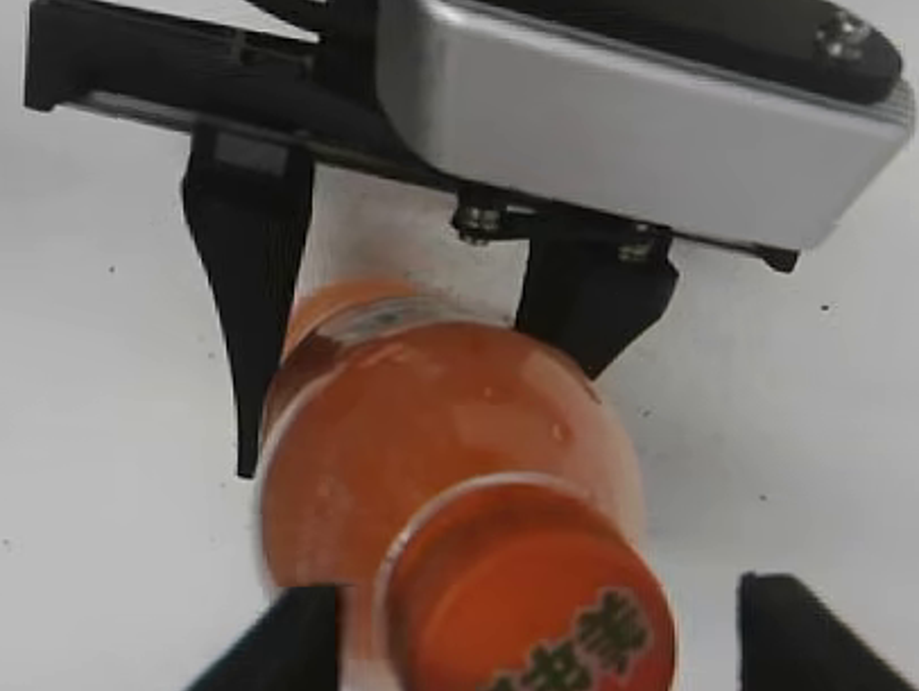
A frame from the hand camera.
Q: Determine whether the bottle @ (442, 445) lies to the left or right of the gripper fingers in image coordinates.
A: left
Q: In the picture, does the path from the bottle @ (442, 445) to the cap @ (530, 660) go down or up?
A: down
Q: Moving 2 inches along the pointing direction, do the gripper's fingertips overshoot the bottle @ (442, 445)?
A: yes
